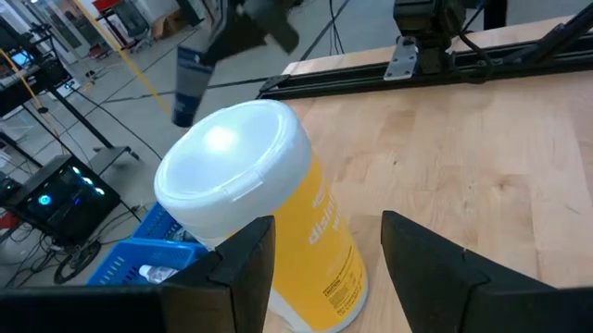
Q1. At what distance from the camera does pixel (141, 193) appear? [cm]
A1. 229.5 cm

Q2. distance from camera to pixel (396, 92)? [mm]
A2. 541 mm

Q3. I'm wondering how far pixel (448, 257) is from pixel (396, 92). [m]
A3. 0.517 m

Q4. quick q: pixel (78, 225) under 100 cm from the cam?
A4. no

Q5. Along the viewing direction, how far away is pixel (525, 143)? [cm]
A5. 36.4 cm

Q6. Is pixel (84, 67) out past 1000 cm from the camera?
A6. no

